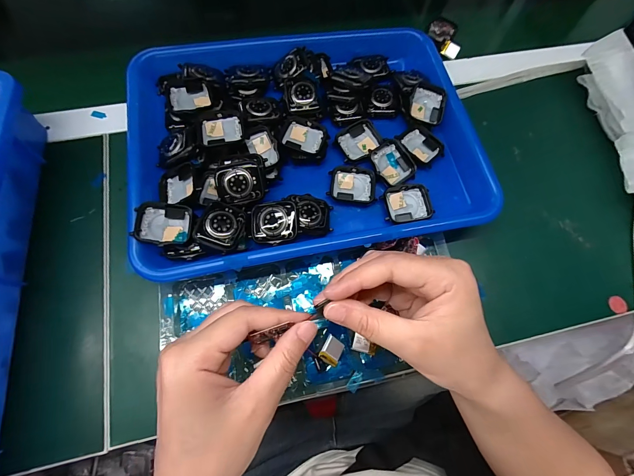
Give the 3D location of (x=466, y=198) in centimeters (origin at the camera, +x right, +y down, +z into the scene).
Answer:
(14.8, -3.9, 30.5)

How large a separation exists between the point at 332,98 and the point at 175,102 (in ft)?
0.505

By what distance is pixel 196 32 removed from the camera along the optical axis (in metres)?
1.108

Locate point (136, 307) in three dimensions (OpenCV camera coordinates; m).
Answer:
(-0.164, 0.063, 0.280)

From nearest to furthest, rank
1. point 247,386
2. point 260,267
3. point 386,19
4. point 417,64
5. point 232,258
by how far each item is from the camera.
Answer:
point 247,386 < point 232,258 < point 260,267 < point 417,64 < point 386,19

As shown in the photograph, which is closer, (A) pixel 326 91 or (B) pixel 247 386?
(B) pixel 247 386

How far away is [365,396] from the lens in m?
0.467

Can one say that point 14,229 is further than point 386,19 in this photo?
No

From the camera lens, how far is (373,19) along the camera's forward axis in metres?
1.053

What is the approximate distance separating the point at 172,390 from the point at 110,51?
1.430 metres

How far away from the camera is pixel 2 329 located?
24.0cm

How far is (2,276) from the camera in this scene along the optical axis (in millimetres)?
242

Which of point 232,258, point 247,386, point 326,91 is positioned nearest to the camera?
point 247,386

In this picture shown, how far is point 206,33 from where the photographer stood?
1.098 metres

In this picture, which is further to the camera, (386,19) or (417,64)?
(386,19)

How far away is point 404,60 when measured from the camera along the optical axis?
36.3 centimetres

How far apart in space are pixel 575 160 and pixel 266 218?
345mm

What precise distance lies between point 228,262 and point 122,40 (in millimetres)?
1322

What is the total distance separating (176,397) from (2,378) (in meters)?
0.189

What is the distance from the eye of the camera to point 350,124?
315mm

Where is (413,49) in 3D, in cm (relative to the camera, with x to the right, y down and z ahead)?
(11.1, -21.7, 35.5)

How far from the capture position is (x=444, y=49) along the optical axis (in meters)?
0.392

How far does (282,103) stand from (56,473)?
2.904 ft
